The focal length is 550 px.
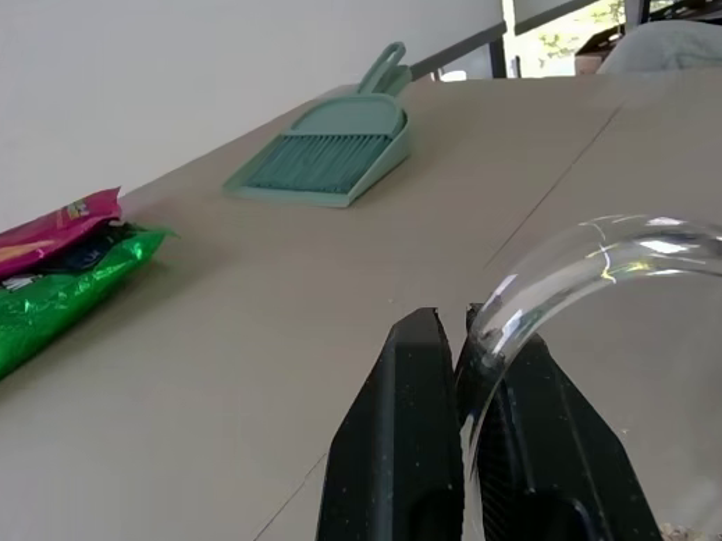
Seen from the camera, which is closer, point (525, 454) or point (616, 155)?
point (525, 454)

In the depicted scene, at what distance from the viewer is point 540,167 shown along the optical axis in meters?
0.378

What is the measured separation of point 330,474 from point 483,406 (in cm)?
2.3

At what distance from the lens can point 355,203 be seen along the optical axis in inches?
16.00

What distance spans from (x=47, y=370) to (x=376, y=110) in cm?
30.9

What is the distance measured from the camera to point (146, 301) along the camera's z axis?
1.163ft

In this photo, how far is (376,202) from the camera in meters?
0.399

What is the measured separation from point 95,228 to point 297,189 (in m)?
0.151

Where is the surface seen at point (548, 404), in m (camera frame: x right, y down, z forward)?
(0.023, 0.017, 0.066)

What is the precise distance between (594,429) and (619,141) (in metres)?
0.374

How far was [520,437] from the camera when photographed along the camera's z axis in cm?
6.3

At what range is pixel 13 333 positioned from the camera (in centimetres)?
31.3

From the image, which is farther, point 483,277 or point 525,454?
point 483,277

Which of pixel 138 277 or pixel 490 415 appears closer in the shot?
pixel 490 415

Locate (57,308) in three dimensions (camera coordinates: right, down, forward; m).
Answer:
(-0.178, 0.022, 0.329)

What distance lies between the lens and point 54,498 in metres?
0.223

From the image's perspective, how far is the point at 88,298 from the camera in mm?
342

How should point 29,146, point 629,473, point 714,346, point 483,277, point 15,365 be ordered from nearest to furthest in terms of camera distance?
point 629,473, point 714,346, point 483,277, point 15,365, point 29,146

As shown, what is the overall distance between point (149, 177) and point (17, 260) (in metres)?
0.338

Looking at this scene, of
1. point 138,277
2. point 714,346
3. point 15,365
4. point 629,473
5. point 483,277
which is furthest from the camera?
point 138,277

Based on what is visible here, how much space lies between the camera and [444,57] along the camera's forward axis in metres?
1.122

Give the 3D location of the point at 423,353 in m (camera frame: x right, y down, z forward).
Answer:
(0.008, 0.011, 0.073)

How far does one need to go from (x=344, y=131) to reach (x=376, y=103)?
0.121 ft
